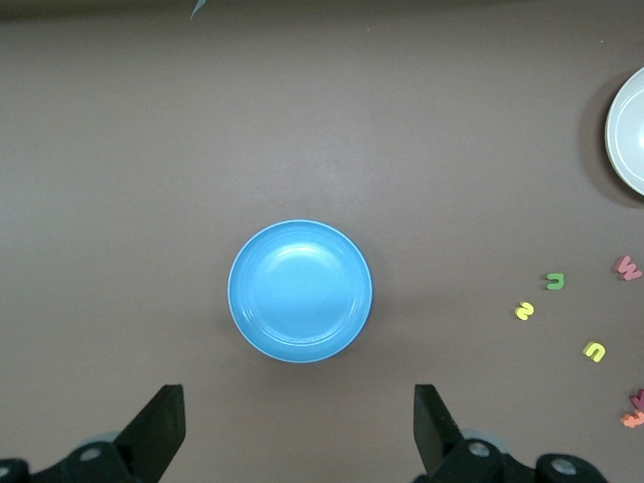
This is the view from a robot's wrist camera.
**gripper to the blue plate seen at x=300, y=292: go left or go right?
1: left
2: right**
1

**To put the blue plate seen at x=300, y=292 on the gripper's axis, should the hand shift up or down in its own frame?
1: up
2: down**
2

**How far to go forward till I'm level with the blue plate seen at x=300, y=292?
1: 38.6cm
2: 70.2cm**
1

